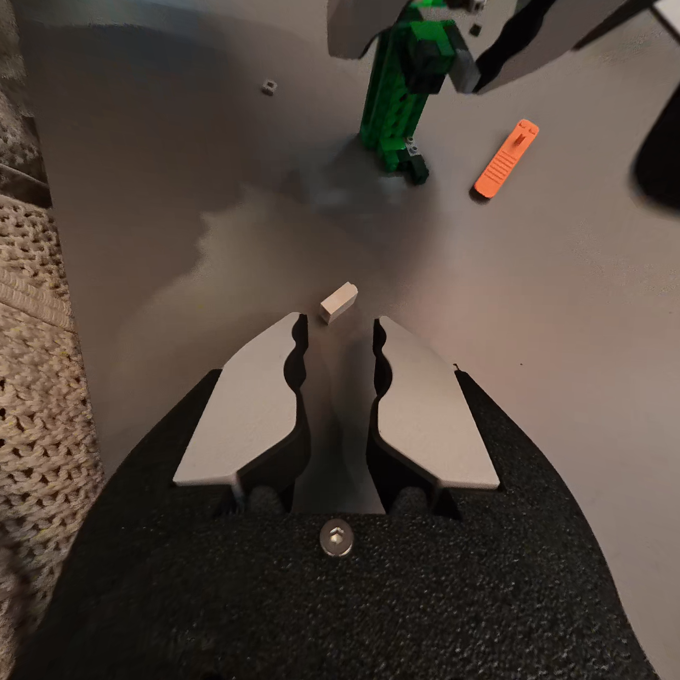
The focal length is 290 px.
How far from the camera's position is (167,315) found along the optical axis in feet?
0.487

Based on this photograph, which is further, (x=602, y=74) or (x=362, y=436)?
(x=602, y=74)

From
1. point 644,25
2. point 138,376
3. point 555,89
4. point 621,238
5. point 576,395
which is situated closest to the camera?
point 138,376

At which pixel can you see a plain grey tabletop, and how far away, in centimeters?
(515,294), 17.8 centimeters

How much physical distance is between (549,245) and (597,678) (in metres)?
0.216

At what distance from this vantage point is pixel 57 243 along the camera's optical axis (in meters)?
0.153

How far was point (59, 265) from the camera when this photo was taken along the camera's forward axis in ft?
0.485

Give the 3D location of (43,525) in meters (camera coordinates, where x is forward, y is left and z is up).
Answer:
(0.114, 0.118, -0.074)

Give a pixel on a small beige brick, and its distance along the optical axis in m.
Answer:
(339, 307), 0.145 m

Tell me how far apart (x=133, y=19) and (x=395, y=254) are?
244mm

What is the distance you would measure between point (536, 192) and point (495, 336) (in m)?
0.118

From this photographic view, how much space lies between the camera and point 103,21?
19.3 centimetres

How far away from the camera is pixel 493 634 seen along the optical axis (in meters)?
0.040

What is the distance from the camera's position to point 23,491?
0.109 m

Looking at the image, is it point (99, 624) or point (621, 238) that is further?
point (621, 238)

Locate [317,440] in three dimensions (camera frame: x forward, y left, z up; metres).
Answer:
(0.142, 0.011, -0.050)

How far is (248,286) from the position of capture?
15.8 centimetres

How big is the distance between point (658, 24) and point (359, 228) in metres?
0.393

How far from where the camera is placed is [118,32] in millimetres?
192
